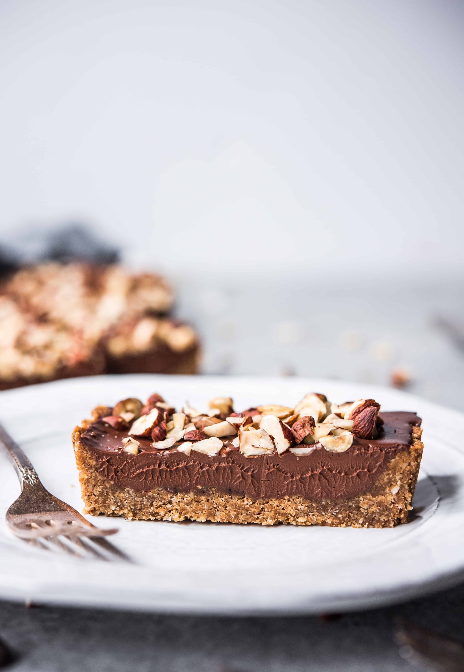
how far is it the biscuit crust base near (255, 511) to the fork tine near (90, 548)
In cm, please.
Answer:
6.0 cm
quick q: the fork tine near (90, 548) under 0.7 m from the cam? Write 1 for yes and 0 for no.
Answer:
1
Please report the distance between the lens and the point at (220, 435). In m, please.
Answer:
0.313 m
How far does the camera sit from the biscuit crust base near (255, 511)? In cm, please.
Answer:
31.1 cm
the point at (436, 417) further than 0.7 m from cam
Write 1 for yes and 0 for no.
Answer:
0
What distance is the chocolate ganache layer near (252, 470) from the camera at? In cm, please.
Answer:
30.9 cm
